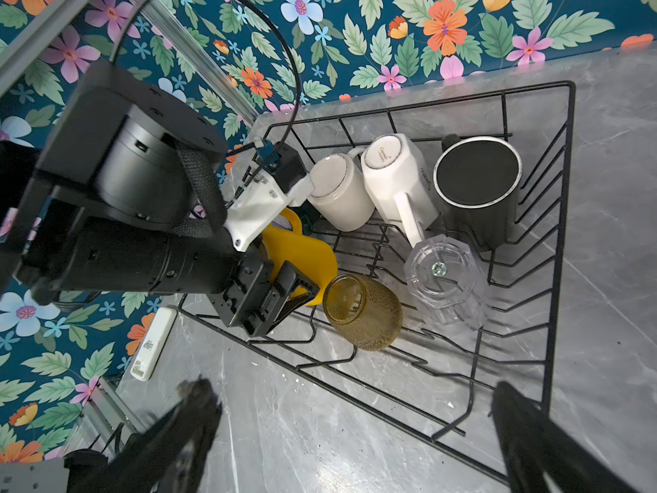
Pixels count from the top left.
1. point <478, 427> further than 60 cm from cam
Nope
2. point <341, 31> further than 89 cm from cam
Nope
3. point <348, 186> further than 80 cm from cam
Nope
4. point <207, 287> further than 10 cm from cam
Yep
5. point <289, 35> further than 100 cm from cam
Nope
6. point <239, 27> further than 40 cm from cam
Yep
